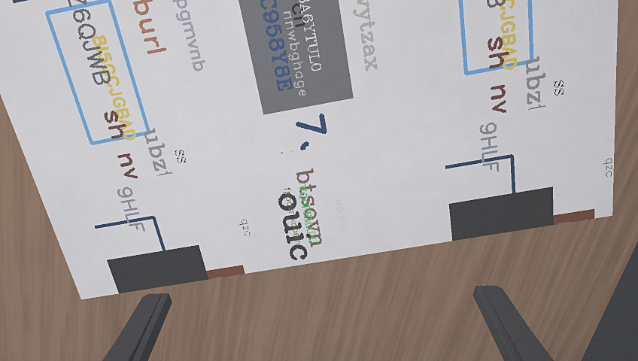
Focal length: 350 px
What's the distance from the claw tips to the sheet of paper at (303, 127)? 85 millimetres.
My fingers vs the spot at (637, 165): how far apart, left to right? Right 162 millimetres.
Compute the lateral displacement of the spot at (226, 33) from the center of the fingertips. Left 44 millimetres.
Determine the axial distance between the fingertips and the spot at (380, 263). 55 millimetres.
What depth does the camera see the spot at (226, 33) at? 164 millimetres.
Looking at the image, how far left or right of the fingertips is the spot at (380, 263)? Right 33 millimetres.
How far into the scene is the spot at (637, 165), counting from the camera? 177 millimetres.
